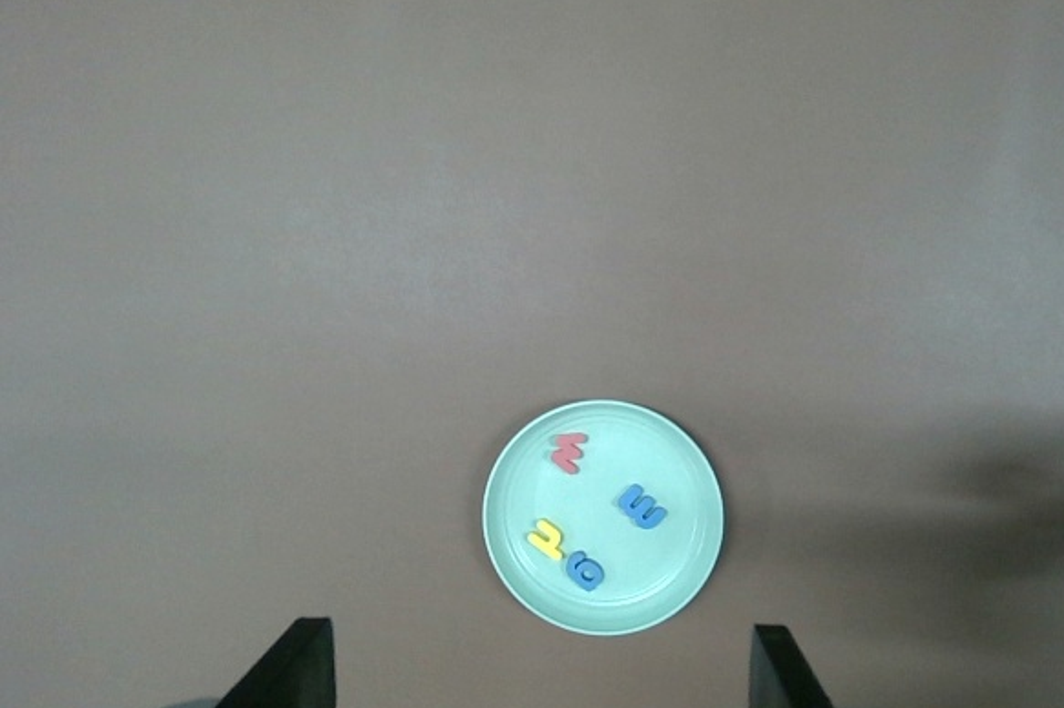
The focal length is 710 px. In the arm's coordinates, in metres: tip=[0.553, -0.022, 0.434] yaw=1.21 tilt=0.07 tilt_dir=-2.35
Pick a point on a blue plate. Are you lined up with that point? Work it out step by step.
Blue plate: at (603, 502)
Going straight down, the gripper lands at: (610, 433)
Offset right in the picture ~ -0.007 m
Offset up in the picture ~ -0.060 m
Picture right, in the arm's axes = (cos(yaw), sin(yaw)) = (cos(1.21), sin(1.21)) = (0.353, 0.936)
Picture up, in the arm's axes = (-sin(yaw), cos(yaw)) = (-0.936, 0.353)
Move = offset right * picture right + offset up * picture up = -0.007 * (0.353, 0.936) + (-0.060) * (-0.936, 0.353) = (0.054, -0.028) m
Goal = tip + move = (0.553, -0.022) + (0.054, -0.028) = (0.607, -0.050) m
Length of the move = sqrt(0.054**2 + (-0.028)**2) = 0.061 m
Lined up (within 0.02 m)? 0.061 >= 0.02, so no
